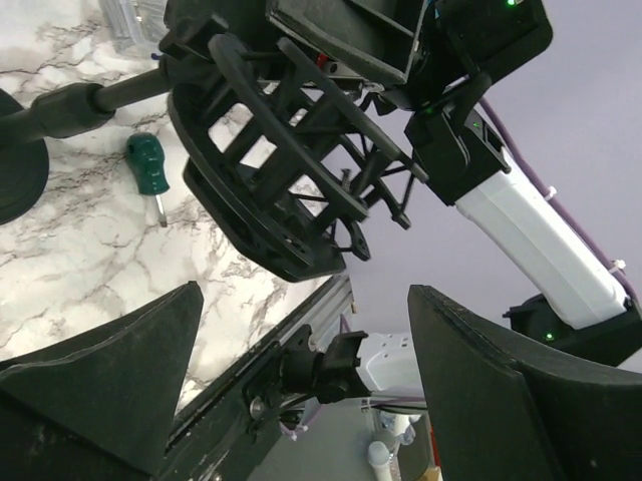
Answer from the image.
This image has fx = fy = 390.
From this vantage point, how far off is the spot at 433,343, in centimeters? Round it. About 12 cm from the camera.
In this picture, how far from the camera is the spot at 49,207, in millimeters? About 318 mm.
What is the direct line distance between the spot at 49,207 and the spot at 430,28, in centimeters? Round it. 32 cm
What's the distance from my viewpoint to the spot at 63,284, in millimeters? It's 324 mm away.
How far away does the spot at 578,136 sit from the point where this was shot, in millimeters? It's about 611 mm away.
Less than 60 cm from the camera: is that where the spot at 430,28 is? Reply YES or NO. YES
